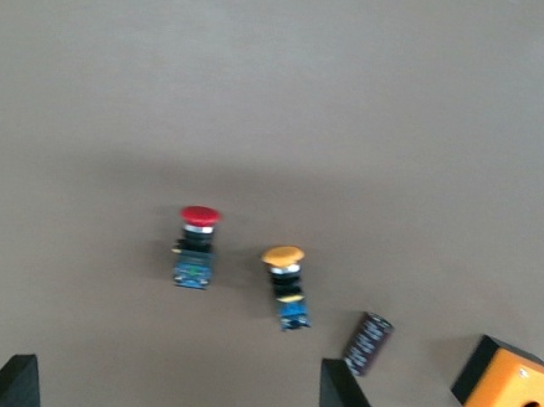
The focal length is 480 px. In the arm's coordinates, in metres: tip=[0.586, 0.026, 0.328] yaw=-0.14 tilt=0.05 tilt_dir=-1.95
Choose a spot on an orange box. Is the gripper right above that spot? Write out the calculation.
Orange box: pixel (516, 395)
Where the gripper would land: (205, 200)
Gap right in the image ~ 0.301 m
Gap up in the image ~ -0.188 m
Image right, in the arm's axes = (cos(yaw), sin(yaw)) = (cos(-0.14), sin(-0.14)) = (0.990, -0.140)
Image up, in the arm's axes = (-sin(yaw), cos(yaw)) = (0.140, 0.990)
Move = gap right * image right + gap up * image up = 0.301 * (0.990, -0.140) + (-0.188) * (0.140, 0.990) = (0.272, -0.228) m
Target = tip + move = (0.586, 0.026) + (0.272, -0.228) = (0.858, -0.202) m
Distance to move = sqrt(0.272**2 + (-0.228)**2) = 0.355 m
Lined up (within 0.02 m)? 0.355 >= 0.02, so no
